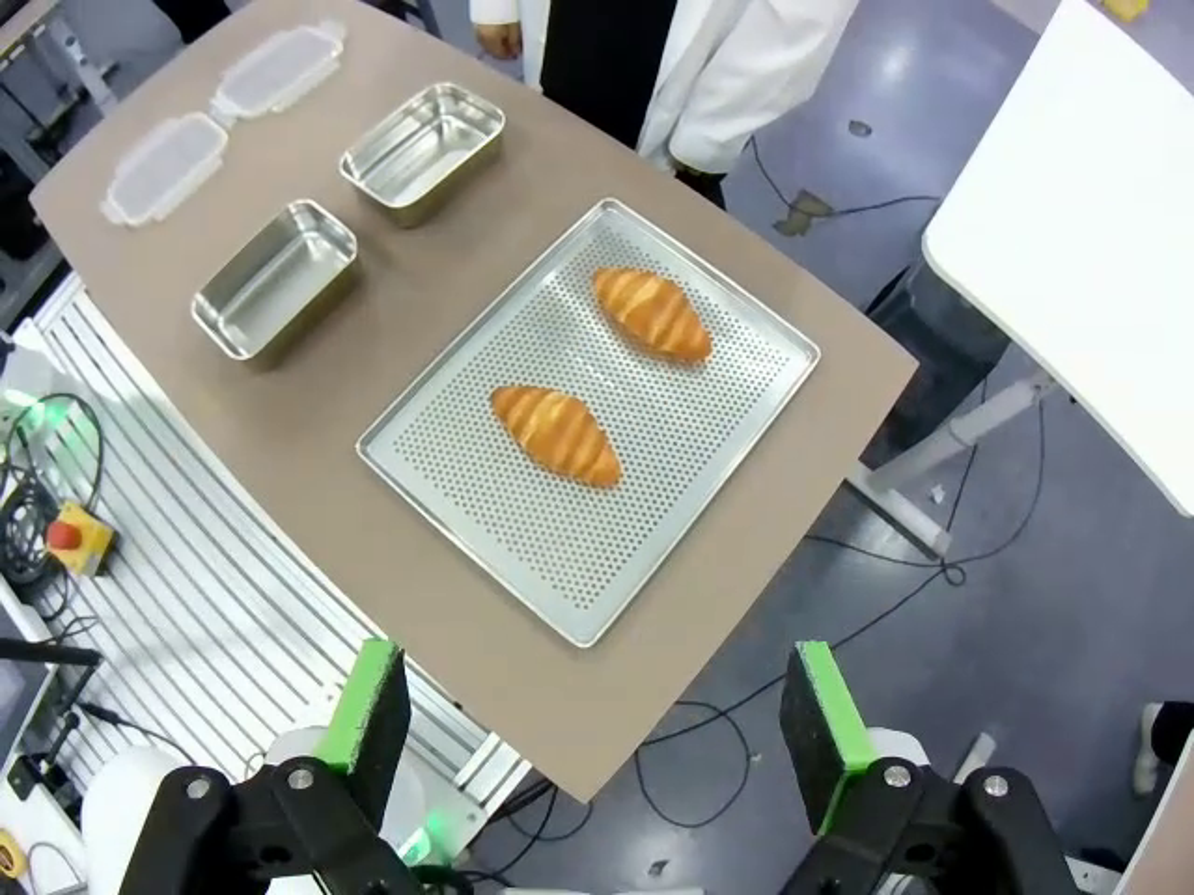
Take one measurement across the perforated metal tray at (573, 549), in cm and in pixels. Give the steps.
True size ≈ 30.7 cm
Edges: (481, 313), (704, 504)
Size in pixels = √((704 − 481)² + (504 − 313)²) = 294 px
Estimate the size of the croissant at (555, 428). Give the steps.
True size ≈ 12.5 cm
Edges: (520, 386), (602, 485)
Size in pixels = √((602 − 520)² + (485 − 386)²) = 129 px
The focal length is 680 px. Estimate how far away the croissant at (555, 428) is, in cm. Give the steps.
Distance from the camera = focal length × true size ÷ size in pixels = 680 × 12.5 ÷ 129 = 65.9 cm
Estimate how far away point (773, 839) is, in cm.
139.0
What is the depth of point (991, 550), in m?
1.596
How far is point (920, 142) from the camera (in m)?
1.967
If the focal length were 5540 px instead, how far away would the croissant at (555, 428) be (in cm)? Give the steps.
Distance from the camera = focal length × true size ÷ size in pixels = 5540 × 12.5 ÷ 129 = 536.8 cm
